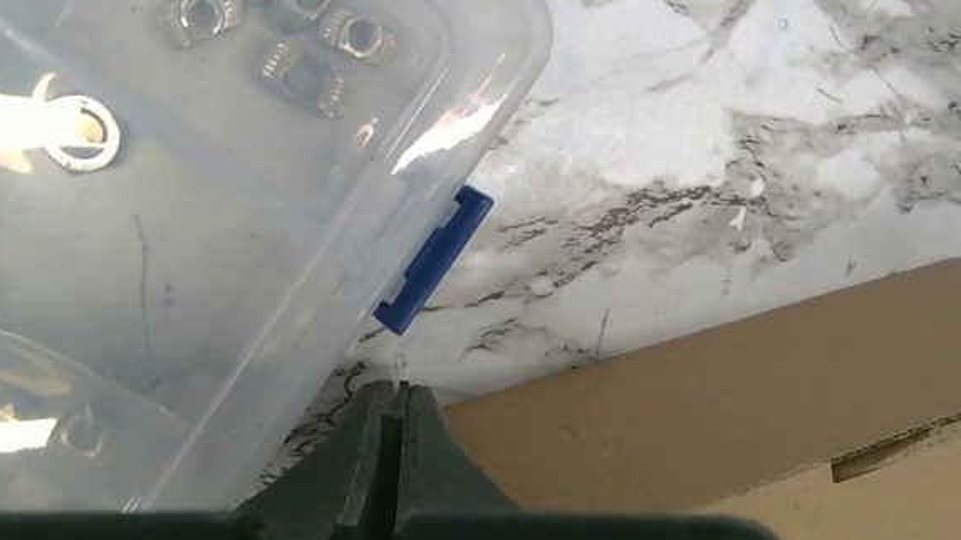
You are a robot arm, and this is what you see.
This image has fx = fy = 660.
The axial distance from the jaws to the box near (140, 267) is 0.9 centimeters.
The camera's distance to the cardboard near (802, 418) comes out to 14.6 centimeters.
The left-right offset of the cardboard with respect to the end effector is 9.0 centimeters to the right.
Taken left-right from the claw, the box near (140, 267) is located 5.0 centimeters to the left.
